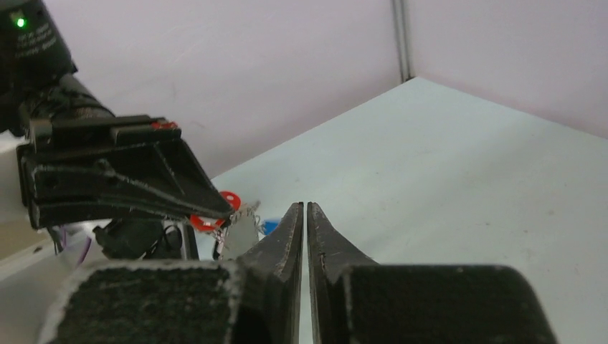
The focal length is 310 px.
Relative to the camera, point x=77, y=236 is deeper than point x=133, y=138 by 53.9cm.
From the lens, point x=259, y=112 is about 82.0cm away.
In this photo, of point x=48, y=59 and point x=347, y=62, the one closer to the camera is point x=48, y=59.
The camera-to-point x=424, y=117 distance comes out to 71.5cm.
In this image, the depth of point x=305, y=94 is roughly 84.7cm.
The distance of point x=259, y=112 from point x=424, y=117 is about 41.2cm.
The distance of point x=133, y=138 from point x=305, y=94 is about 66.7cm.
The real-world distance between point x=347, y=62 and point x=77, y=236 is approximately 82.9cm.
